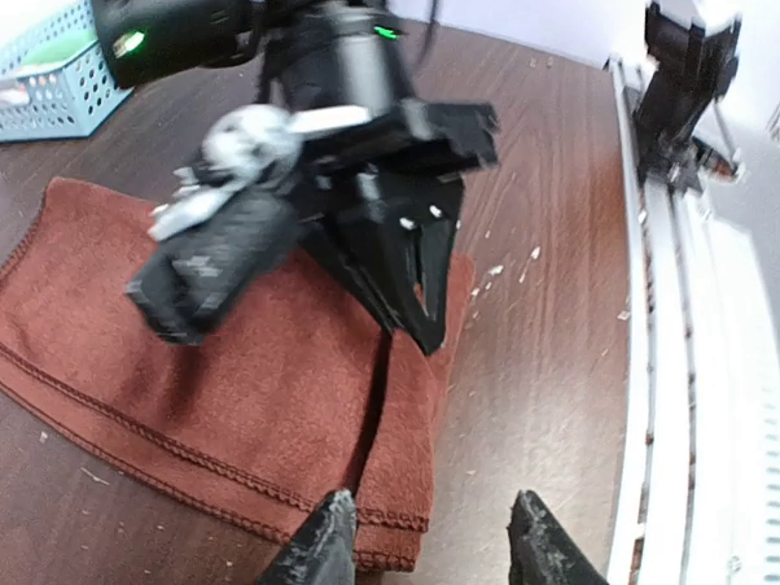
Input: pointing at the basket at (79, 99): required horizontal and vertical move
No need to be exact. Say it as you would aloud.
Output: Left thirty-one centimetres, up twelve centimetres.
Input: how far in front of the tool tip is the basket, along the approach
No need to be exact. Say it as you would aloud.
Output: Twenty-six centimetres.
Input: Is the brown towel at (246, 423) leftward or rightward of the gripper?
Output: Left.
